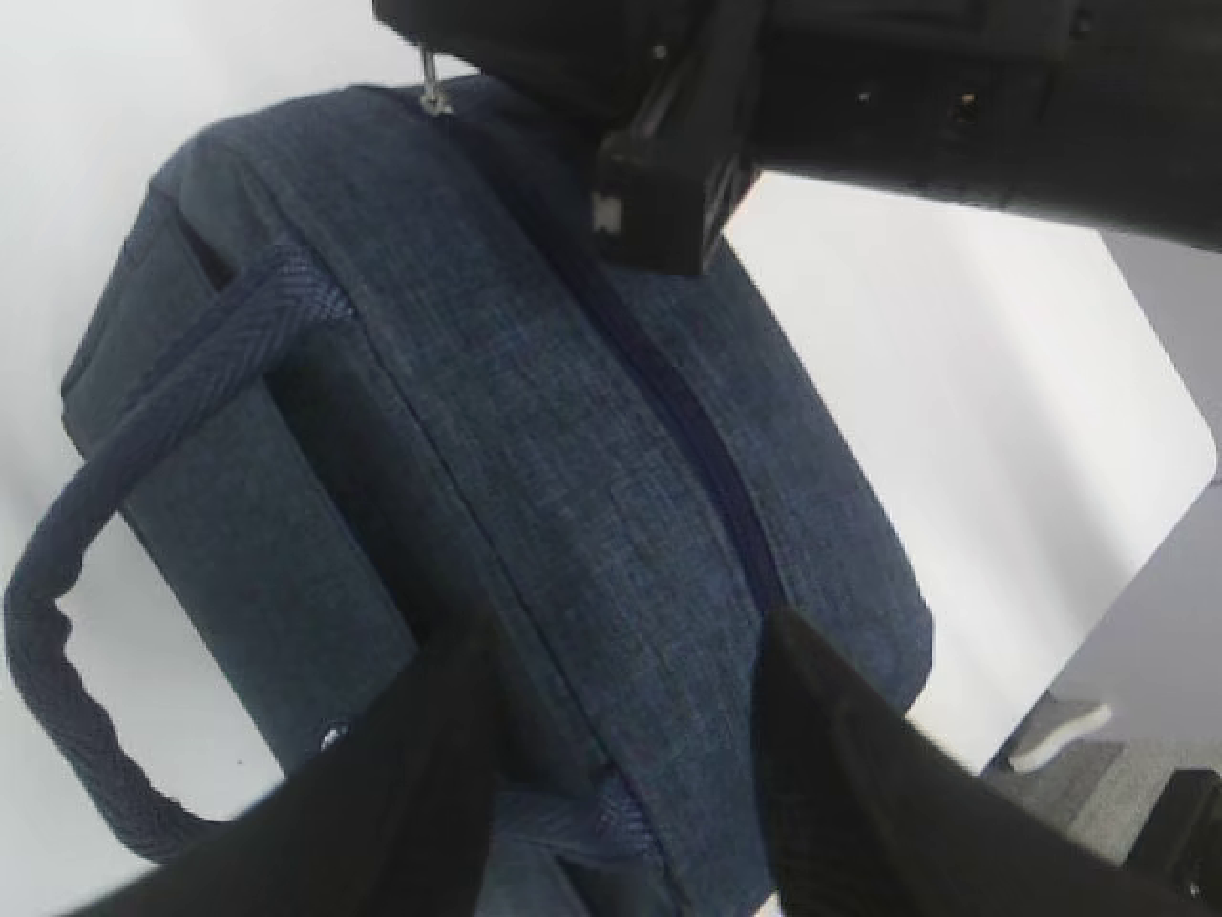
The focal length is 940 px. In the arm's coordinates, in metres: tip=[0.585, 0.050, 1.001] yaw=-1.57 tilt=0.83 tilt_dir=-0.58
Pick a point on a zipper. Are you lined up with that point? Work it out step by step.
Zipper: pixel (669, 392)
Going straight down, the gripper lands at: (252, 711)
Error right in the picture ≈ 0.039 m
Error up in the picture ≈ 0.064 m
Picture right, in the arm's axes = (cos(yaw), sin(yaw)) = (cos(-1.57), sin(-1.57)) = (0.001, -1.000)
Picture up, in the arm's axes = (-sin(yaw), cos(yaw)) = (1.000, 0.001)
Move = error right · picture right + error up · picture up = 0.039 · (0.001, -1.000) + 0.064 · (1.000, 0.001) = (0.064, -0.039) m
New position = tip + move = (0.585, 0.050) + (0.064, -0.039) = (0.649, 0.011) m
Length of the move = √(0.064² + (-0.039)²) = 0.075 m
Lined up (within 0.02 m)? 0.075 ≥ 0.02, so no
